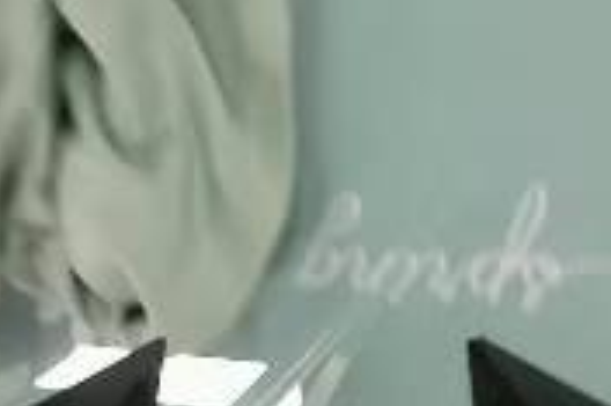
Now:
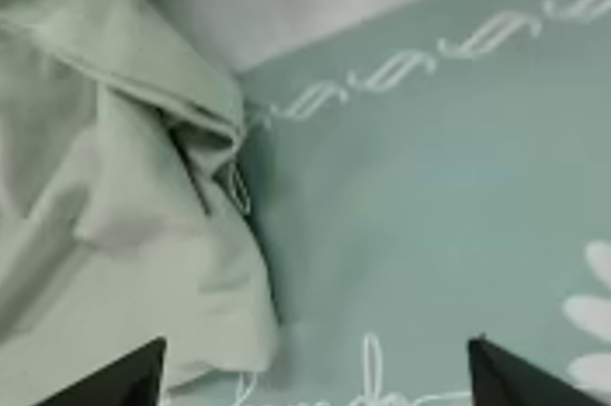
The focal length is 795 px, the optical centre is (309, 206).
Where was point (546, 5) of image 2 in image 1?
out of view
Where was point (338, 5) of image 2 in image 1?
out of view
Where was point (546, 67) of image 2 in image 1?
out of view
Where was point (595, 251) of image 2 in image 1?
out of view
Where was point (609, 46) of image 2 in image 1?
out of view
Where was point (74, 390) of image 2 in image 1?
on the gripper
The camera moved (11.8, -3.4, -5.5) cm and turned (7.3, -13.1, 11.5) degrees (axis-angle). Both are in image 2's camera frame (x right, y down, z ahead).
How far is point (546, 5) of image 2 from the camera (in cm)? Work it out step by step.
Match in image 1: out of view, so can't triangulate
Depth ≈ 22.9 cm
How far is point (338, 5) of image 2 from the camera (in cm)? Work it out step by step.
Match in image 1: out of view, so can't triangulate
Depth ≈ 26.9 cm
